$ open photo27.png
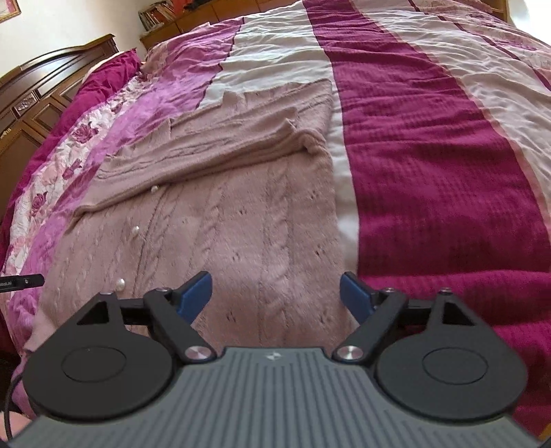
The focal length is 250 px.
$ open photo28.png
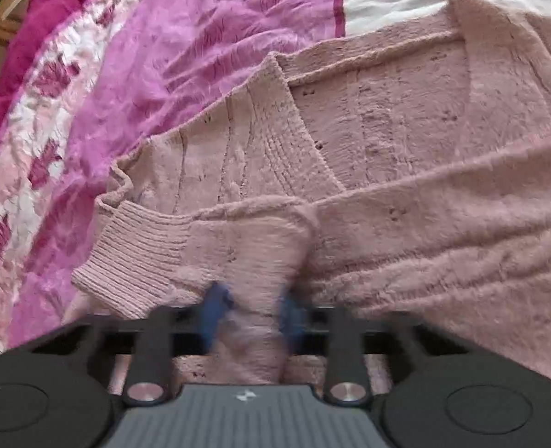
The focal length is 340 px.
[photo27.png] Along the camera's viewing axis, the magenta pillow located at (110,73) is one hundred one centimetres out.
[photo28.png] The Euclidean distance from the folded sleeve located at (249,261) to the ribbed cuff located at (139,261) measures ten centimetres.
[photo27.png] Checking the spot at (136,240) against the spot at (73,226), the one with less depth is the spot at (136,240).
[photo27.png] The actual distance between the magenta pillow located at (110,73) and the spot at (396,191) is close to one hundred forty-seven centimetres.
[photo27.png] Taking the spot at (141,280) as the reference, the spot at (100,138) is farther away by forty-five centimetres.
